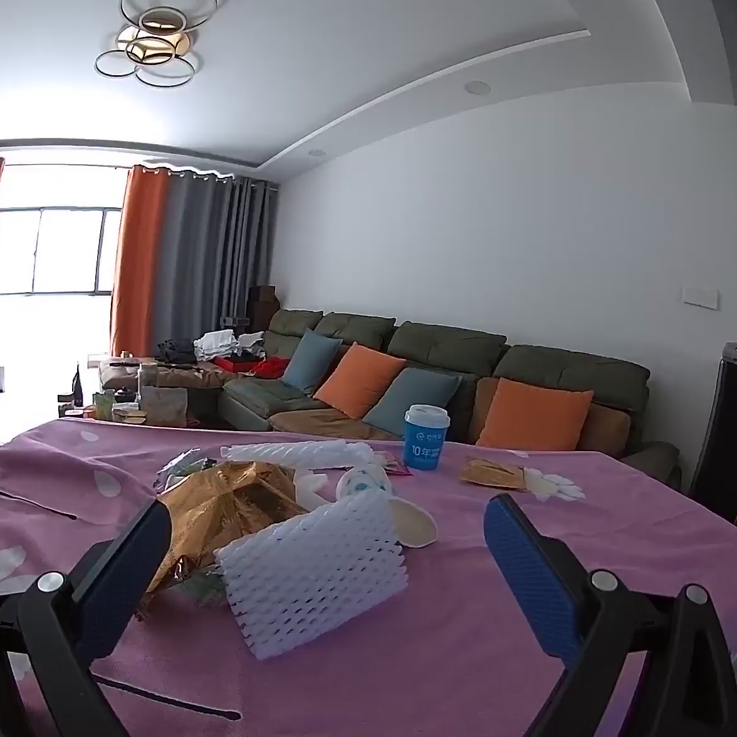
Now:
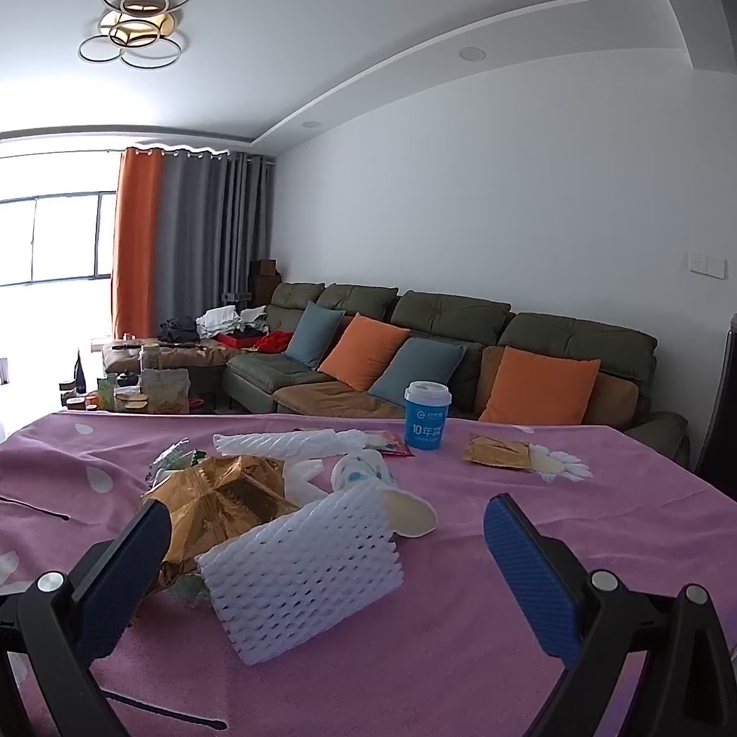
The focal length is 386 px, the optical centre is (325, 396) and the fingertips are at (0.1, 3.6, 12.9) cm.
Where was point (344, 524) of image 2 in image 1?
[354, 526]
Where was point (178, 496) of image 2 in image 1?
[196, 495]
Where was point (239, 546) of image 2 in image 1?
[257, 541]
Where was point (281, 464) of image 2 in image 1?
[292, 472]
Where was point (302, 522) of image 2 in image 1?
[316, 521]
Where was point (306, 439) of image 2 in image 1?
[319, 448]
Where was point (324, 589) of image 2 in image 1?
[334, 587]
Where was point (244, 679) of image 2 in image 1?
[256, 673]
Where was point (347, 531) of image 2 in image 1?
[357, 533]
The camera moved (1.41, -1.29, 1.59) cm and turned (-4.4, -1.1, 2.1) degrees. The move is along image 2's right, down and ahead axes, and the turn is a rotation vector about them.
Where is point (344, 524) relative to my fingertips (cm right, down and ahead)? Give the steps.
In image 1: (354, 526)
Lens distortion: small
Corrected for the turn = (354, 526) rotated by (4.4, 1.1, -2.1) degrees = (365, 493)
Shift in y = 493 - 524 = -31 px
Pixels from centre = 493 - 396 = 97 px
Depth = (focal length * move down - pixels from centre * move ahead) / shift = (386 * (-1.29) - 97 * 1.59) / (-31) = (-497.94 - 154.23) / (-31) = -652.17 / (-31) = 21.0 cm
Right of the camera: about 1.1 cm
Down from the camera: about 7.3 cm
Offset = (right, down, depth) - fingertips = (1.1, 7.3, 21.0) - (0.1, 3.6, 12.9) = (1.0, 3.7, 8.1) cm
Between the fingers? no
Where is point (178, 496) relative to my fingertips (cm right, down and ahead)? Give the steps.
In image 1: (196, 495)
Lens distortion: too large to triangulate
Depth by eye: about 21.6 cm
Right of the camera: about -8.9 cm
Down from the camera: about 6.0 cm
Offset = (right, down, depth) - fingertips = (-8.9, 6.0, 21.6) - (0.1, 3.6, 12.9) = (-9.0, 2.4, 8.7) cm
Between the fingers? no
